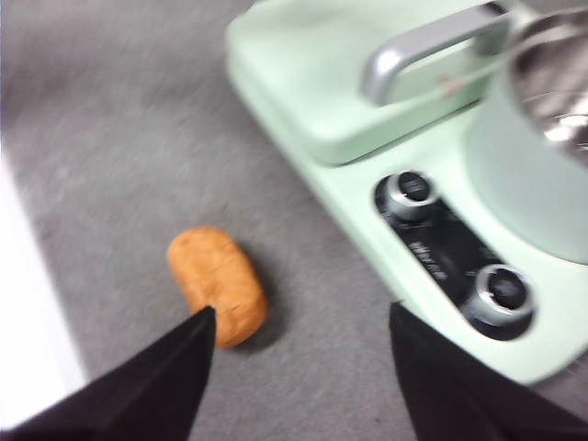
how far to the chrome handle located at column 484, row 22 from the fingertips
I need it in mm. 279 mm.
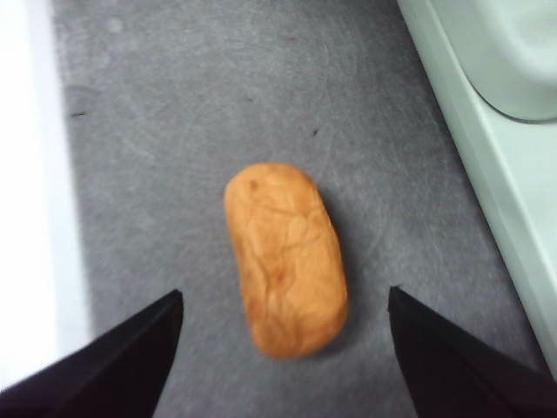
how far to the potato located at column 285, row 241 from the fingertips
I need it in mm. 51 mm.
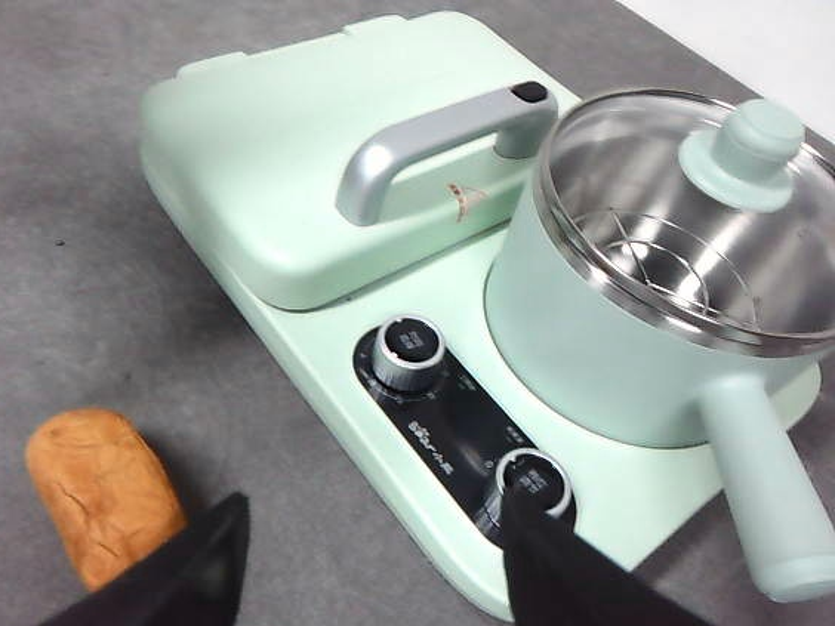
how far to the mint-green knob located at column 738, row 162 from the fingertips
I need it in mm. 232 mm.
